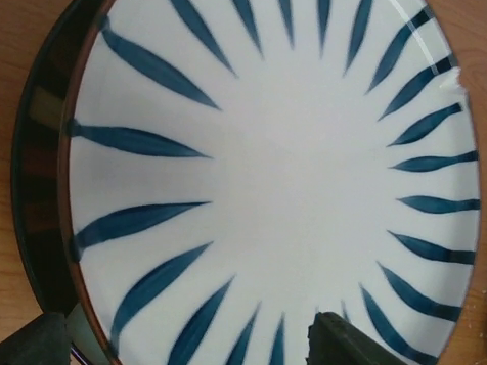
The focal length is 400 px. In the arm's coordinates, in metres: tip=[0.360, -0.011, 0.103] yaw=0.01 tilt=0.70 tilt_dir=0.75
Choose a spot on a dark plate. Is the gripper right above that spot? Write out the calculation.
Dark plate: at (34, 183)
Where the gripper would land: (136, 307)
Offset right in the image ≈ -0.026 m
Offset up in the image ≈ 0.038 m
Image right, in the arm's axes = (cos(yaw), sin(yaw)) = (cos(0.01), sin(0.01)) = (1.000, 0.010)
Image up, in the arm's axes = (-sin(yaw), cos(yaw)) = (-0.010, 1.000)
Move = offset right × image right + offset up × image up = -0.026 × (1.000, 0.010) + 0.038 × (-0.010, 1.000) = (-0.026, 0.038) m
Target = tip + move = (0.360, -0.011) + (-0.026, 0.038) = (0.334, 0.027) m
Distance to move = √((-0.026)² + 0.038²) = 0.046 m
Lined up (within 0.02 m)? 0.046 ≥ 0.02, so no
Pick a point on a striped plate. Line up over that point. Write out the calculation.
Striped plate: at (272, 153)
Where the gripper would land: (136, 307)
Offset right in the image ≈ 0.056 m
Offset up in the image ≈ 0.049 m
Image right, in the arm's axes = (cos(yaw), sin(yaw)) = (cos(0.01), sin(0.01)) = (1.000, 0.010)
Image up, in the arm's axes = (-sin(yaw), cos(yaw)) = (-0.010, 1.000)
Move = offset right × image right + offset up × image up = 0.056 × (1.000, 0.010) + 0.049 × (-0.010, 1.000) = (0.056, 0.050) m
Target = tip + move = (0.360, -0.011) + (0.056, 0.050) = (0.416, 0.039) m
Distance to move = √(0.056² + 0.050²) = 0.075 m
Lined up before moving (within 0.02 m)? 0.075 ≥ 0.02, so no
